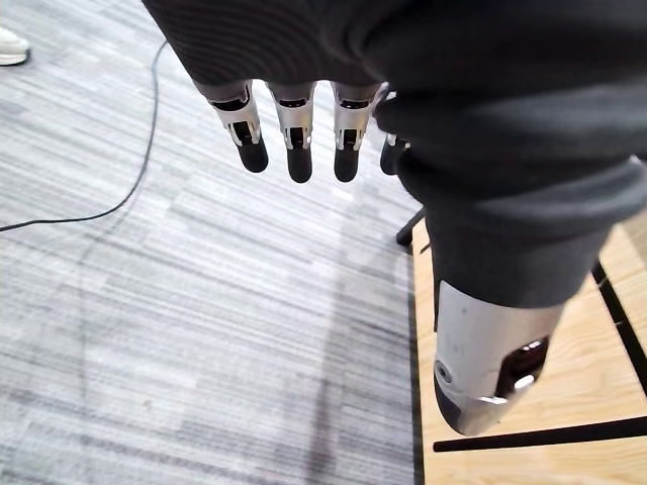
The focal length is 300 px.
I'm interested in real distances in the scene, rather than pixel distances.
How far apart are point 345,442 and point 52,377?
51.1cm

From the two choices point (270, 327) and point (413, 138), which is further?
point (270, 327)

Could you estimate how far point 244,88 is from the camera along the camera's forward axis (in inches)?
4.33

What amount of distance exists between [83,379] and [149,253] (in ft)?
0.83

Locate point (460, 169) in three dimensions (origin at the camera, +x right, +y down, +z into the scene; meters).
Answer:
(0.024, -0.016, 0.058)

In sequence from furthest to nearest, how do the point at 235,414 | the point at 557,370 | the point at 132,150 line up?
the point at 132,150
the point at 235,414
the point at 557,370

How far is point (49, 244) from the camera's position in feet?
1.88

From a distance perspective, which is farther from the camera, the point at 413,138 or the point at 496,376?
the point at 496,376

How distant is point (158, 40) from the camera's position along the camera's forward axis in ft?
3.21

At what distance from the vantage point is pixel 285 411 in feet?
1.94

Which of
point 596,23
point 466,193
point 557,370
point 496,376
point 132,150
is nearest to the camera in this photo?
point 596,23

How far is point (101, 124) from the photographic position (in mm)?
751

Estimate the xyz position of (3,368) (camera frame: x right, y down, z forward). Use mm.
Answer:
(-500, 176, 457)

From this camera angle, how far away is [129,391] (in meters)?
0.51

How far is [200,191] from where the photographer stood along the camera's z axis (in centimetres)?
77.2

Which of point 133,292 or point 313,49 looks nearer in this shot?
point 313,49

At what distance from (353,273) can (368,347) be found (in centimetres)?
20.2

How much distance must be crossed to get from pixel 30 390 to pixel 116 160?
504mm

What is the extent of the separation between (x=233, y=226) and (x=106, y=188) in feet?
0.91

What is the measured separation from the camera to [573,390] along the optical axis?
397 millimetres

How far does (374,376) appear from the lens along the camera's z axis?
2.310ft

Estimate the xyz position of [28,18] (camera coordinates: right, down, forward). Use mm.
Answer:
(-839, -648, 816)

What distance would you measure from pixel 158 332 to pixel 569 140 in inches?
25.93
